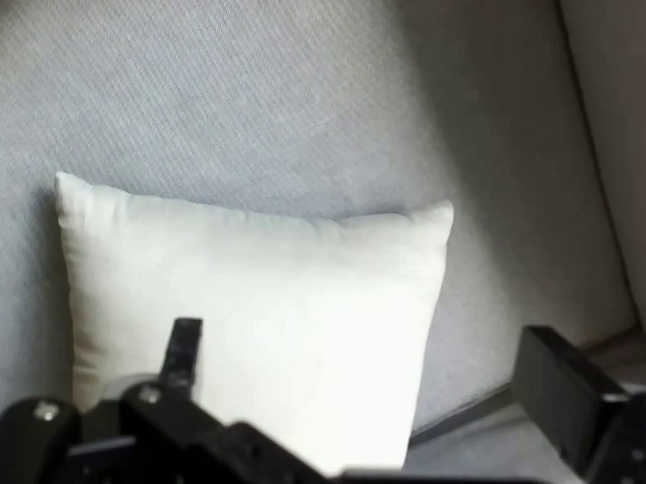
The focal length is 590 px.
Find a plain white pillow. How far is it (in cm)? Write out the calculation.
Position in the image: (258, 296)
Edges: (72, 313), (425, 340)
Apparent span = sqrt((425 - 72)**2 + (340 - 313)**2) = 354 px
True span ~ 24.7 cm
Depth = focal length * true span / apparent span = 590 * 24.7 / 354 = 41.2 cm
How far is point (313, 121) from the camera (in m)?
0.459
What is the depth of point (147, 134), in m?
0.451
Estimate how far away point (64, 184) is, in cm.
40.1
